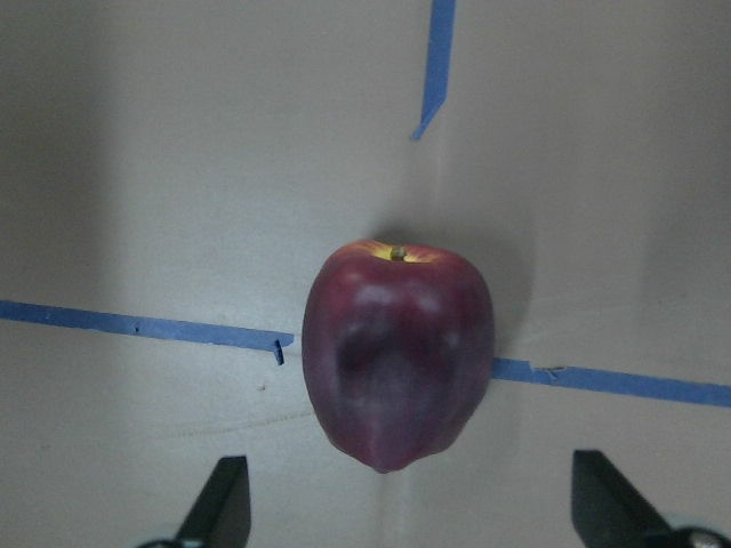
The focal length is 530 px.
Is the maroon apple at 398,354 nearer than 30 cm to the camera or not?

Yes.

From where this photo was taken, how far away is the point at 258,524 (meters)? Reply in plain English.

The range from the camera to the point at 258,524 is 0.271 m.

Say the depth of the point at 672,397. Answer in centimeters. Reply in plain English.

In camera coordinates, the point at 672,397 has a depth of 23.2 cm.

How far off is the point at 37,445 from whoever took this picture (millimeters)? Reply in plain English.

From the viewpoint of this photo, the point at 37,445 is 285 mm away.

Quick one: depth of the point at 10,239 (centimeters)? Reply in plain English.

The point at 10,239 has a depth from the camera of 27.0 cm.

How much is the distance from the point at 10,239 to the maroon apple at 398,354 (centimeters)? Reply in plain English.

Straight-line distance, the point at 10,239 to the maroon apple at 398,354: 21.5 cm.

